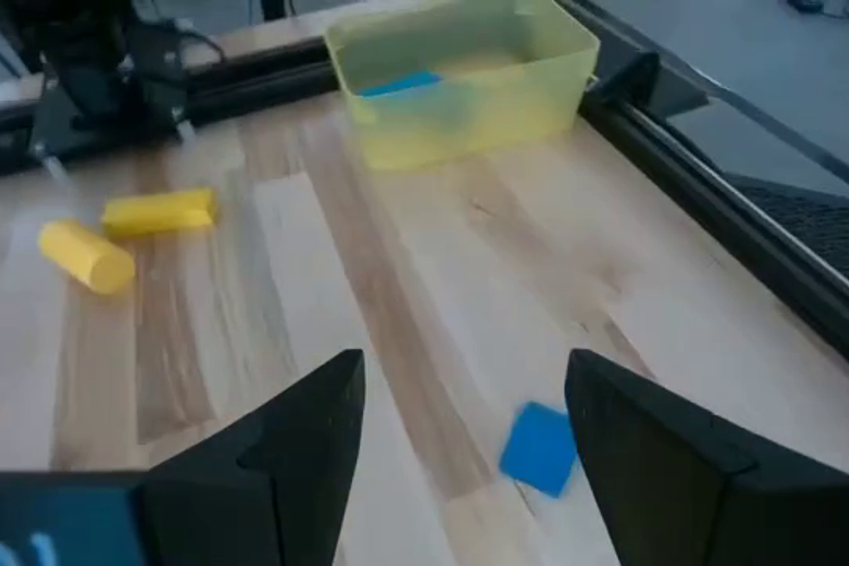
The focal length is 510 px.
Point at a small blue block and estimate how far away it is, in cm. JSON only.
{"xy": [541, 450], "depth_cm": 23.1}
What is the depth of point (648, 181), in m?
0.35
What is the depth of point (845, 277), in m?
0.28
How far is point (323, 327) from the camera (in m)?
0.29
